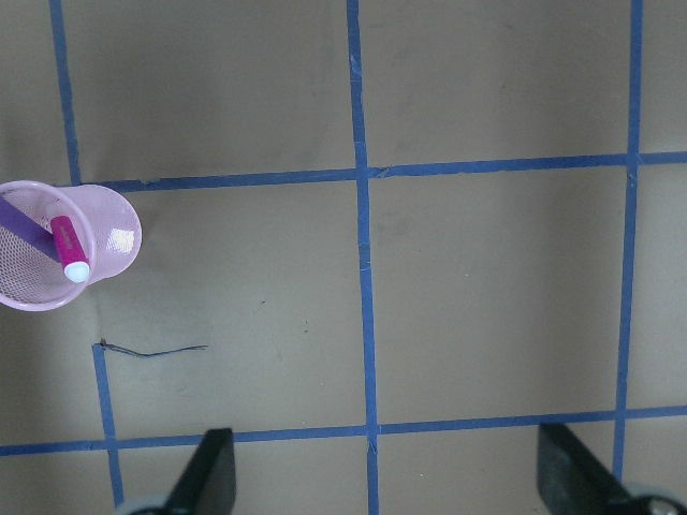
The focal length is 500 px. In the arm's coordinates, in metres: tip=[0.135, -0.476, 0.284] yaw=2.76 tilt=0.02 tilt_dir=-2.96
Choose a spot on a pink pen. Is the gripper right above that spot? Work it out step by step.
Pink pen: at (75, 263)
Where the gripper would land: (353, 289)
Gap right in the picture ≈ -0.185 m
Gap up in the picture ≈ 0.042 m
Picture right, in the arm's axes = (cos(yaw), sin(yaw)) = (cos(2.76), sin(2.76)) = (-0.928, 0.372)
Picture up, in the arm's axes = (-sin(yaw), cos(yaw)) = (-0.372, -0.928)
Move = gap right × picture right + gap up × picture up = -0.185 × (-0.928, 0.372) + 0.042 × (-0.372, -0.928) = (0.156, -0.108) m
Goal = tip + move = (0.135, -0.476) + (0.156, -0.108) = (0.291, -0.584) m
Length of the move = √(0.156² + (-0.108)²) = 0.190 m
Lined up (within 0.02 m)? 0.190 ≥ 0.02, so no
